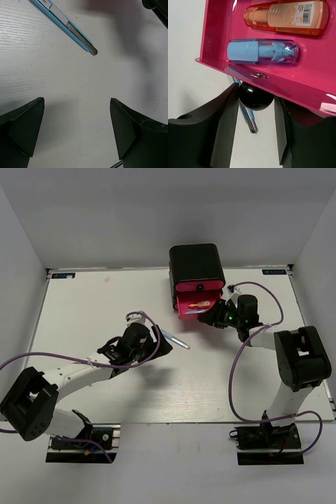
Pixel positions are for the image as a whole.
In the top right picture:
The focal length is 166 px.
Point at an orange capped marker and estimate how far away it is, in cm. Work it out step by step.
Position in the image: (287, 15)
Opposite edges: (286, 0), (286, 32)
Apparent span = 32 - 0 = 32 px
Physical span ≈ 2.6 cm
Distance = focal length · physical span / apparent span = 166 · 2.6 / 32 = 13.5 cm
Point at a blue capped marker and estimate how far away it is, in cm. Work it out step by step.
Position in the image: (262, 51)
Opposite edges: (262, 39), (262, 64)
Apparent span = 64 - 39 = 25 px
Physical span ≈ 2.1 cm
Distance = focal length · physical span / apparent span = 166 · 2.1 / 25 = 13.9 cm
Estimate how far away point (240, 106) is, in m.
0.265
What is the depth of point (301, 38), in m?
0.133
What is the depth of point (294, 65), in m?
0.137
